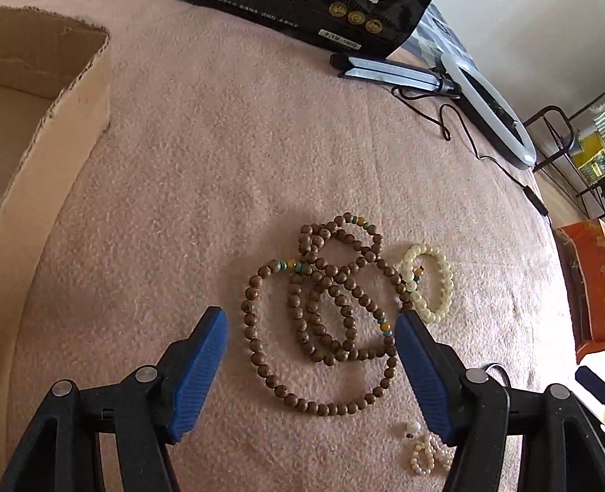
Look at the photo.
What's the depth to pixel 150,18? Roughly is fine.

around 19 cm

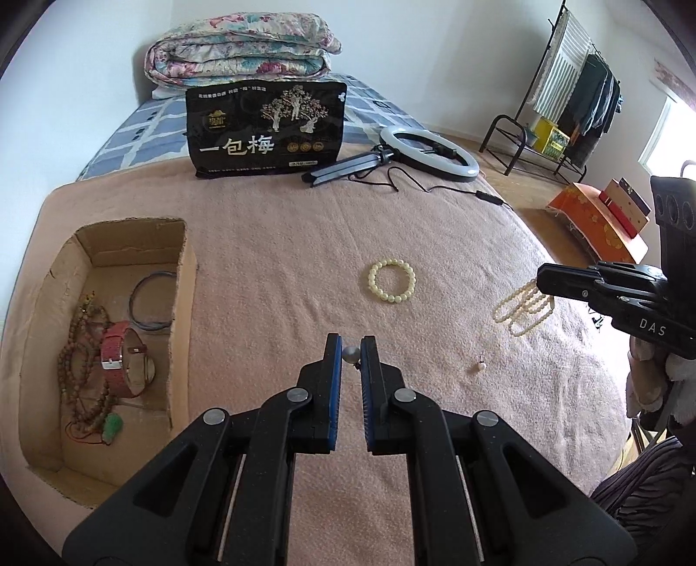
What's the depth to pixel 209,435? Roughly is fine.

around 6 cm

